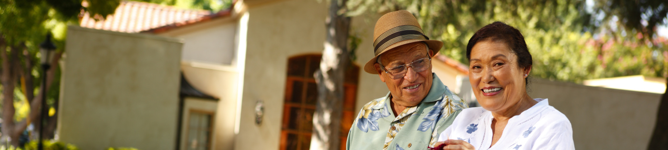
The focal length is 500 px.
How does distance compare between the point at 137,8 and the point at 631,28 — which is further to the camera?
the point at 137,8

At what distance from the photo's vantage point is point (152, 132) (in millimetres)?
11070

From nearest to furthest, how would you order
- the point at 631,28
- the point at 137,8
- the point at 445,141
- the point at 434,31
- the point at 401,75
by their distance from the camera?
1. the point at 445,141
2. the point at 401,75
3. the point at 631,28
4. the point at 434,31
5. the point at 137,8

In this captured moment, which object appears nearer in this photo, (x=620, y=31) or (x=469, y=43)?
(x=469, y=43)

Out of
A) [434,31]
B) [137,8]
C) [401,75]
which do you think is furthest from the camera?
[137,8]

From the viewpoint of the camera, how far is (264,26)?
39.4ft

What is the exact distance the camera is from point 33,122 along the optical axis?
22.2 m

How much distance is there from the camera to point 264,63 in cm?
1200

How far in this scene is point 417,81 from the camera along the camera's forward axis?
2443mm

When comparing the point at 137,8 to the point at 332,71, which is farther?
the point at 137,8

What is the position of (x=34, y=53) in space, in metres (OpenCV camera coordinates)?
(-10.11, -0.73, 17.03)

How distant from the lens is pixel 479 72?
1.89 m

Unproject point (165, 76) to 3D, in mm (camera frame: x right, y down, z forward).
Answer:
(-3742, 37, 11195)

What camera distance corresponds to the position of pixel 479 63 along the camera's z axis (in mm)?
1888

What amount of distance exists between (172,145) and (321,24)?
14.8 ft

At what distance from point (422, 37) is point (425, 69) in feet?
0.52

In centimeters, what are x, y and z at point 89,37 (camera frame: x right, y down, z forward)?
(-510, -79, 1055)

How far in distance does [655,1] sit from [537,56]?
15.2m

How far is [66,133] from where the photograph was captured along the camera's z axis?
10.5 meters

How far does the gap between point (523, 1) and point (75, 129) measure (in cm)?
979

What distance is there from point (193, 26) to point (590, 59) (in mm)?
18756

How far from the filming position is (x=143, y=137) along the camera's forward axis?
11008 mm

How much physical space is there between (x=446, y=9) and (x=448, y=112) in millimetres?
8463
